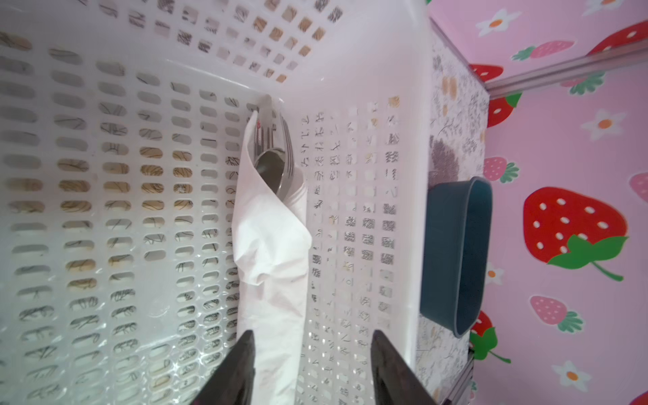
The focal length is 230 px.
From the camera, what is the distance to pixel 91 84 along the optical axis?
11.6 centimetres

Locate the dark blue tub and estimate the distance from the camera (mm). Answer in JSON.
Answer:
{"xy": [453, 252], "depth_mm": 336}

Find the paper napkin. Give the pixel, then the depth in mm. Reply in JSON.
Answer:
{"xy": [272, 238], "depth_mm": 156}

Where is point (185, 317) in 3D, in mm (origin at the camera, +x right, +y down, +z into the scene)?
(-87, 66, 153)

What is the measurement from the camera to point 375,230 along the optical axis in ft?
0.507

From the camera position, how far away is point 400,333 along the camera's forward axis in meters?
0.147

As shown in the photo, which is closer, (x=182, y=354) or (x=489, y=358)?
(x=182, y=354)

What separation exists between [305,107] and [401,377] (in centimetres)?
17.7

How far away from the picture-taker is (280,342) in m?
0.178

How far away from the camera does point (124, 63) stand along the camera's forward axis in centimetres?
12.4

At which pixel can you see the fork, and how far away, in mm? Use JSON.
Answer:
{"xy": [286, 140], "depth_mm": 186}

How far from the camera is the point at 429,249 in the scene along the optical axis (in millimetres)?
371

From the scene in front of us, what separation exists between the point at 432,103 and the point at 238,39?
1.135ft

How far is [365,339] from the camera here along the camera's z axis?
0.167 m

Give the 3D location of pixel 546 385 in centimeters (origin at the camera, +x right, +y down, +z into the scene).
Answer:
(59.6, 41.3, 58.1)

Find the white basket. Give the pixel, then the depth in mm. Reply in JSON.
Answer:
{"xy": [417, 140], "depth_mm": 130}

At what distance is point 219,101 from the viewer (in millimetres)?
157

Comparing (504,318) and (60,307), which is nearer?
(60,307)

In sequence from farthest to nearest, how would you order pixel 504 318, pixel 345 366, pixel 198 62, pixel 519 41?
1. pixel 504 318
2. pixel 519 41
3. pixel 345 366
4. pixel 198 62

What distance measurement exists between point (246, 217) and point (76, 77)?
0.105m

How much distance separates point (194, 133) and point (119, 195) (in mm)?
54
